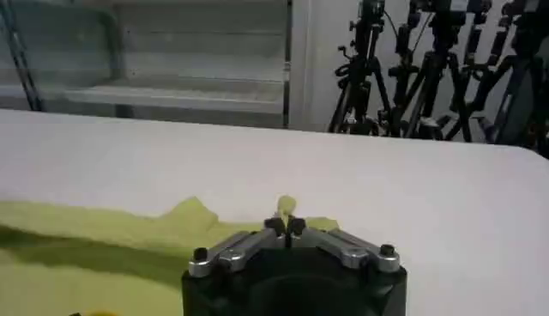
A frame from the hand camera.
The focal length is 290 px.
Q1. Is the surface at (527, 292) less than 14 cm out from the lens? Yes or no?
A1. no

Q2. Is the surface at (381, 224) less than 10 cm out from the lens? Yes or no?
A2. no

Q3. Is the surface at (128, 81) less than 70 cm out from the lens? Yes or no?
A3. no

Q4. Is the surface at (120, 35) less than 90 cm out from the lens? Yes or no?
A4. no

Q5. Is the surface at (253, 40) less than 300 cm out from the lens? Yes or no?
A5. yes

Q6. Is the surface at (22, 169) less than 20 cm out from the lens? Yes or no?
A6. no

